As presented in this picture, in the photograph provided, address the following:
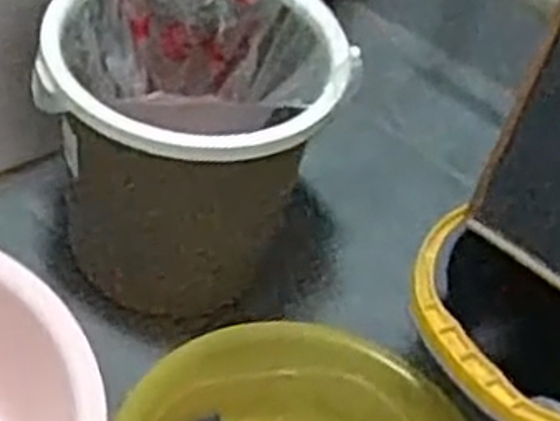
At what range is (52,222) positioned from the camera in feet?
3.474

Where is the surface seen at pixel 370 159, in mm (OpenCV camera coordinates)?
(99, -56, 1203)

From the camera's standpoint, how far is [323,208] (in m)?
1.146

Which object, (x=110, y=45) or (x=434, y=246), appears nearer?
(x=434, y=246)

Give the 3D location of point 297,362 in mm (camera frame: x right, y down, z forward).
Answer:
(14, 129, 914)

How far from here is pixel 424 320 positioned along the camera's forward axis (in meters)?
0.865

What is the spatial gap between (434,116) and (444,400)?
469mm

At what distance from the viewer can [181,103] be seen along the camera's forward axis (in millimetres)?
858

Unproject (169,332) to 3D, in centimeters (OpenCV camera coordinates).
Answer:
(-10.5, 11.6, 101.4)

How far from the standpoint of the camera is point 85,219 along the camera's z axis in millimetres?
1016

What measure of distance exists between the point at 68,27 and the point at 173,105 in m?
0.125

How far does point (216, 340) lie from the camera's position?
0.902 m

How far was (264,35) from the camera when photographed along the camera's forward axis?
3.237 ft

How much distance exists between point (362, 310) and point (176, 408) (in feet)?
0.801

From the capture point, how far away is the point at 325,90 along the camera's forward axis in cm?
87.7

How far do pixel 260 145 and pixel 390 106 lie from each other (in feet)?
1.346

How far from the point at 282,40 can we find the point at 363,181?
0.256 metres

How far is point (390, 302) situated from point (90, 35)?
0.390 metres

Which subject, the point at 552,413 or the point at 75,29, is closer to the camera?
the point at 552,413

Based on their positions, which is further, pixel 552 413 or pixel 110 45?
pixel 110 45

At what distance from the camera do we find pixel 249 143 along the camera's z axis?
0.871 meters
